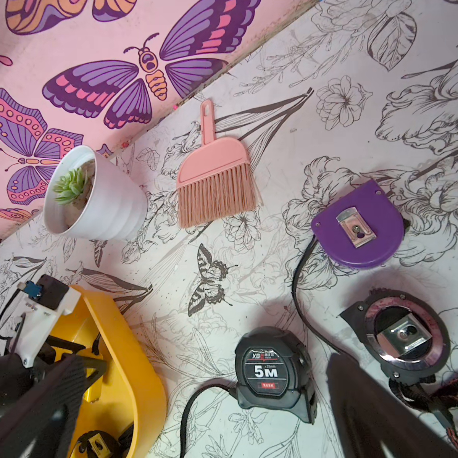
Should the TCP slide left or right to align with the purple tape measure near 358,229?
That's right.
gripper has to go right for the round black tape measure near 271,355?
yep
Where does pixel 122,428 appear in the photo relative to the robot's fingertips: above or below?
Pixel 122,428 appears below the robot's fingertips in the photo.
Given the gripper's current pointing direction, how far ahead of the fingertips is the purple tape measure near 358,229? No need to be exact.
Looks like 14 centimeters.
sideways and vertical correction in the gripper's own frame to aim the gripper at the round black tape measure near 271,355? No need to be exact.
Move the gripper 6 centimeters right and 12 centimeters down.
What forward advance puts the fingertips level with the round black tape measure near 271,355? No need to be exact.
Roughly 10 centimeters.
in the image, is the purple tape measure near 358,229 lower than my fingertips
Nope.
